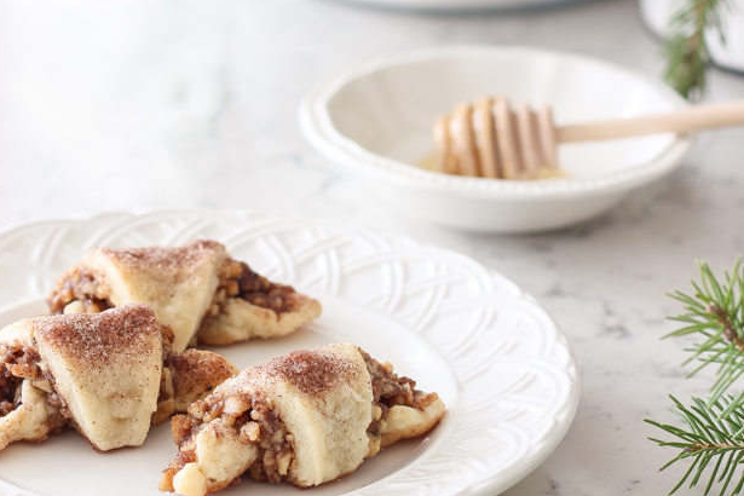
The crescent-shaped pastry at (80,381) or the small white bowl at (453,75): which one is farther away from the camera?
The small white bowl
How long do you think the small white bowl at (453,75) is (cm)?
Around 15.2 centimetres
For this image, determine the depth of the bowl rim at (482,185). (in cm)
Around 67.9 centimetres
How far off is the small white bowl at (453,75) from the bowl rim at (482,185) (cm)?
Around 11.9 centimetres
